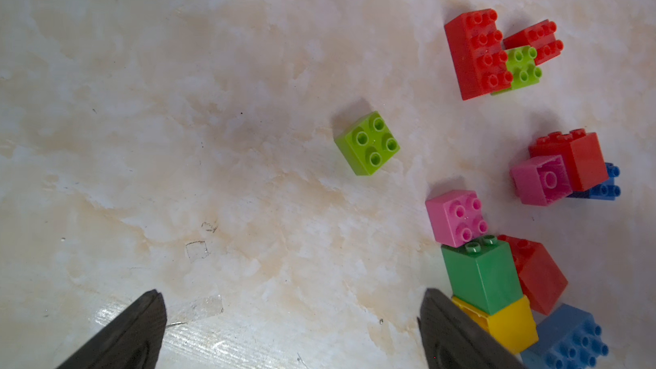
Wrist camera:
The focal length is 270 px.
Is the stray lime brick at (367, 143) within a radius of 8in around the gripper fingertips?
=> Yes
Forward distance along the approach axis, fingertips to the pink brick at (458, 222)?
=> The pink brick at (458, 222): 3.7in.
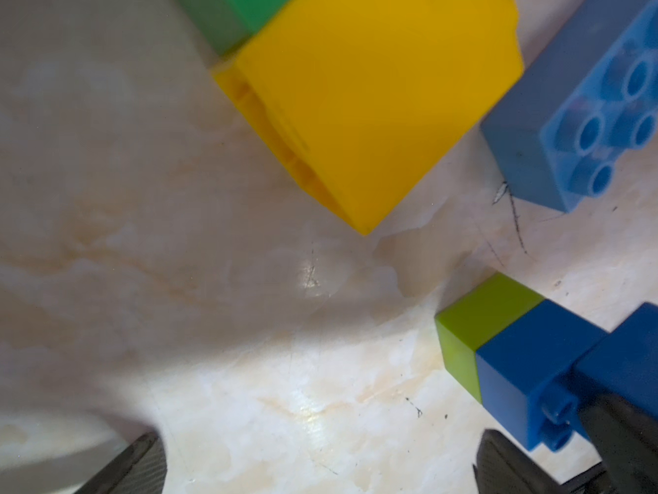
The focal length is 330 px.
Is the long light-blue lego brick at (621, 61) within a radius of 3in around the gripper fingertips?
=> No
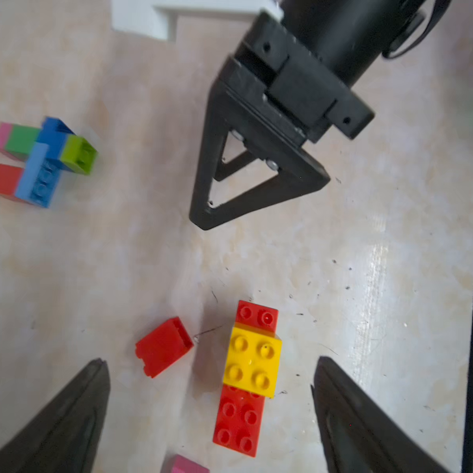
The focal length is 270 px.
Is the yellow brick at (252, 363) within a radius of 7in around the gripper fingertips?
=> Yes
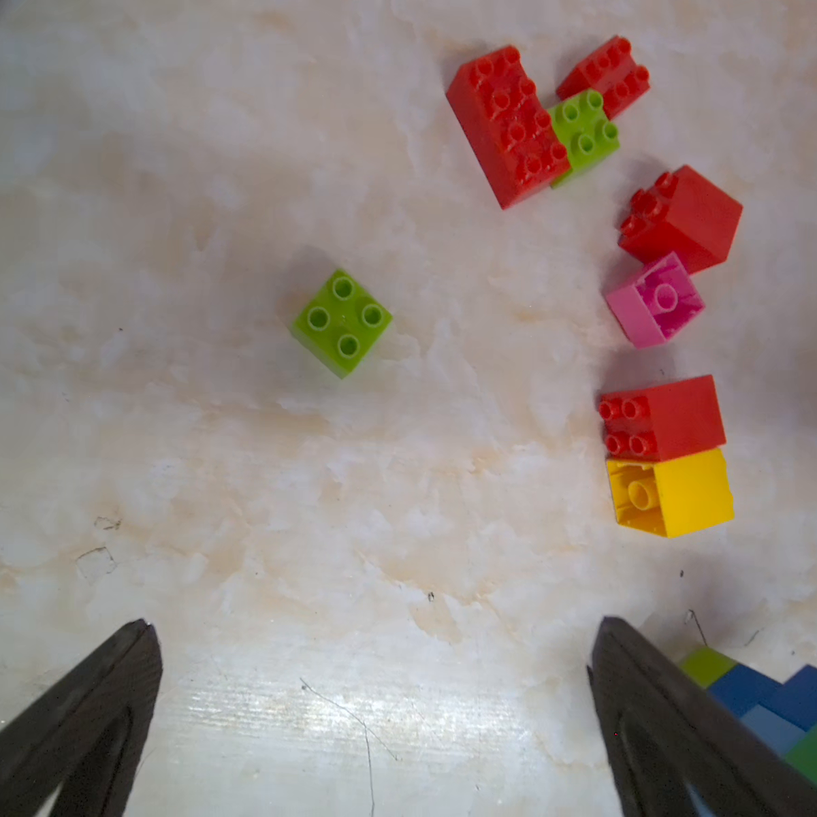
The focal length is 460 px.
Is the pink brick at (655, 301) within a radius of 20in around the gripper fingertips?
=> Yes
